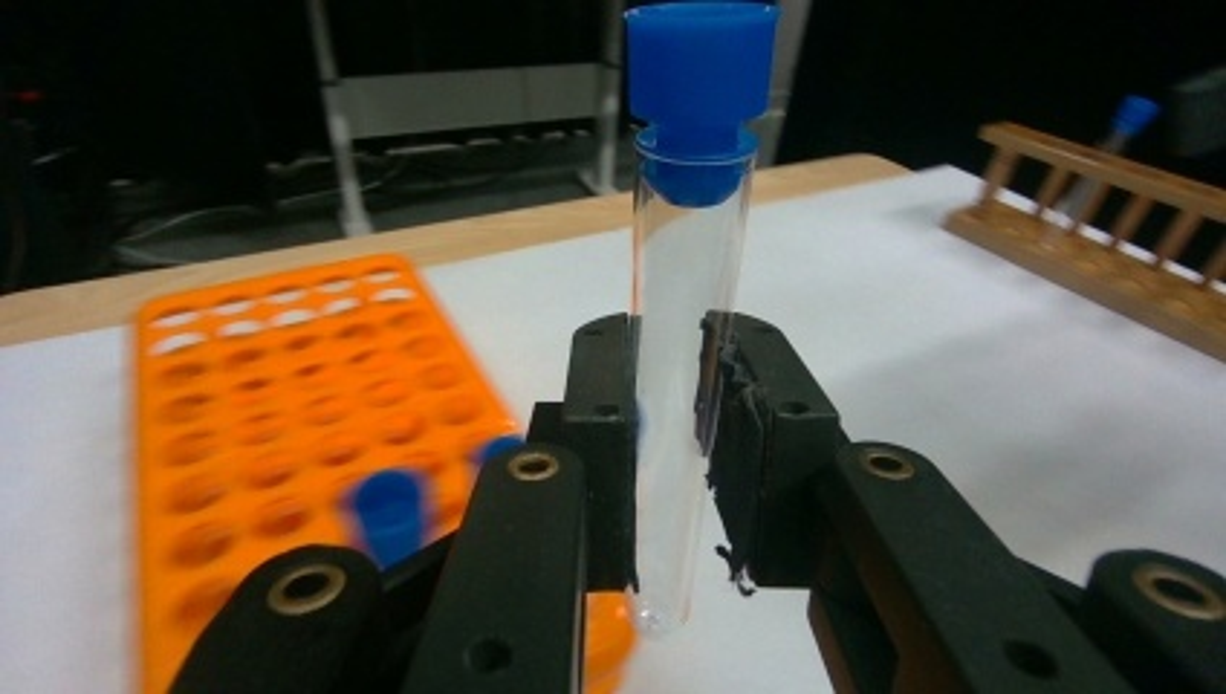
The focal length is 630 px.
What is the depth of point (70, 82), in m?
1.526
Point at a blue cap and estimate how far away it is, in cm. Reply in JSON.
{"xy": [1137, 108], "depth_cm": 40.3}
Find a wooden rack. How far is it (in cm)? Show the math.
Position in the image: (1169, 296)
Edge pixels: (1081, 294), (1138, 165)
Size in the image = sqrt((1138 - 1081)^2 + (294 - 165)^2) = 141 px
Actual size: about 9.1 cm
Depth = focal length * actual size / size in the image = 630 * 9.1 / 141 = 40.7 cm
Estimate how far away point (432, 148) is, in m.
2.156
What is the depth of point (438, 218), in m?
1.801
